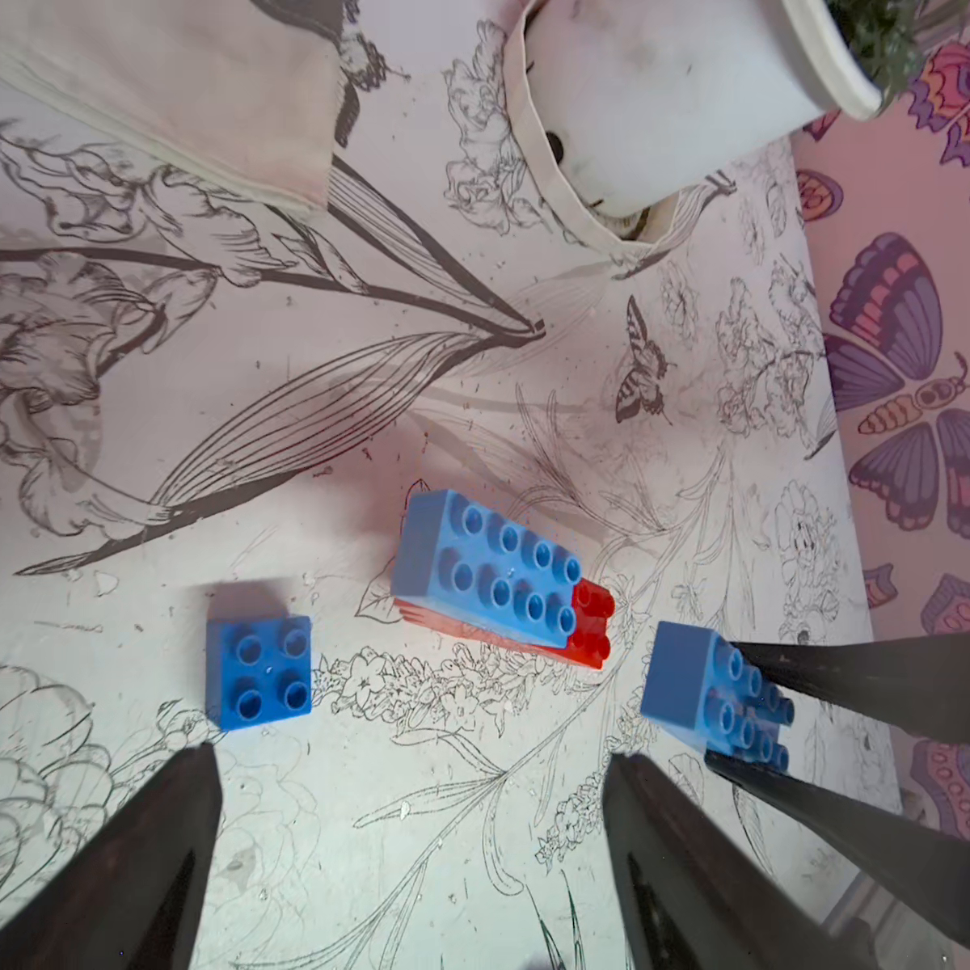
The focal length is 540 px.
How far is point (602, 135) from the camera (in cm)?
31.1
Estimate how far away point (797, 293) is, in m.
0.568
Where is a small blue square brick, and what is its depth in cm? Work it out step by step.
Location: (255, 651)
Edges: (206, 675), (311, 671)
Size in pixels = √((311 - 206)² + (675 - 671)²) = 105 px
Physical size ≈ 3.4 cm
Depth = focal length × physical size / size in pixels = 540 × 3.4 / 105 = 17.5 cm
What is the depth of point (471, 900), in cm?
24.3
